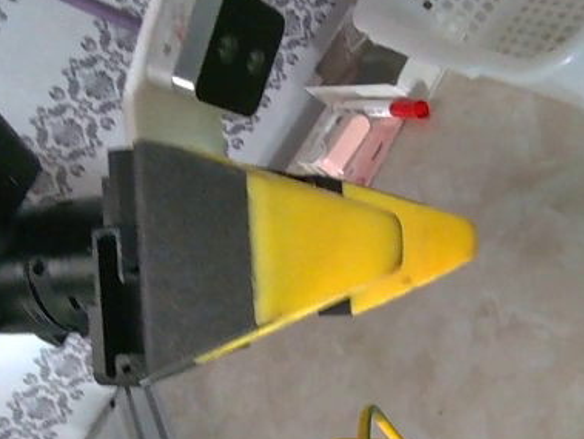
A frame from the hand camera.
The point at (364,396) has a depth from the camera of 16 inches.
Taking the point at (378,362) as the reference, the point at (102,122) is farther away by 10 inches.
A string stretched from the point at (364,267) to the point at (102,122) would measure 23 inches.
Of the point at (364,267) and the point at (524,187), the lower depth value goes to the point at (364,267).
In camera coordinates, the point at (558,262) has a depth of 13 inches.
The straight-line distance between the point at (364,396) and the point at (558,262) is 6 inches.
